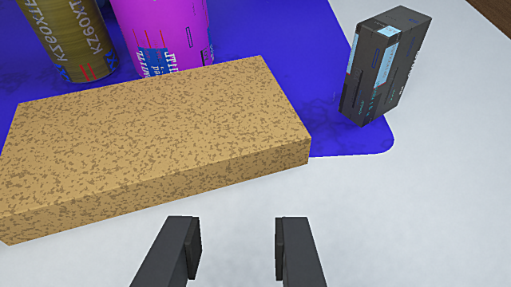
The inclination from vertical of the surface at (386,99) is 0 deg.
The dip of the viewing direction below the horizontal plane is 47 deg.
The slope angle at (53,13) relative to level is 90 deg.
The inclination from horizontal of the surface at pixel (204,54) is 90 deg.
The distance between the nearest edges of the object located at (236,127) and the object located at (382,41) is 44 millimeters.
